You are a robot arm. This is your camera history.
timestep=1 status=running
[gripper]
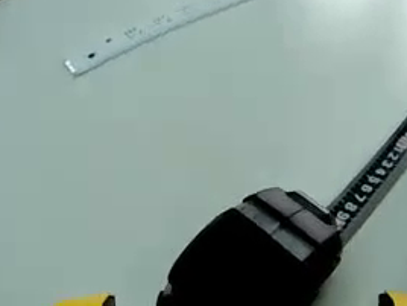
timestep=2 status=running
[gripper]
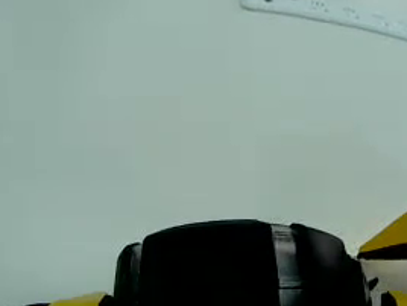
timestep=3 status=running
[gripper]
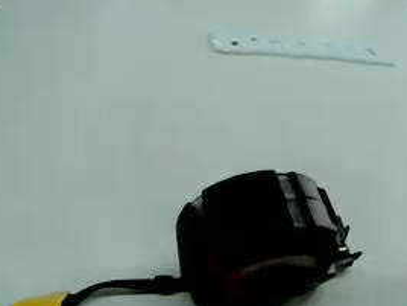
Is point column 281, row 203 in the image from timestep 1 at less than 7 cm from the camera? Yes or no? no
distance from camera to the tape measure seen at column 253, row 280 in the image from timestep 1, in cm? 10.2 cm
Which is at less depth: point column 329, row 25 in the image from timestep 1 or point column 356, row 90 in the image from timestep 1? point column 356, row 90 in the image from timestep 1
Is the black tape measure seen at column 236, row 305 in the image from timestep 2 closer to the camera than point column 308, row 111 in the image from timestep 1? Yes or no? yes
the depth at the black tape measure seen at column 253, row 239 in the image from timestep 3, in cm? 13.3 cm
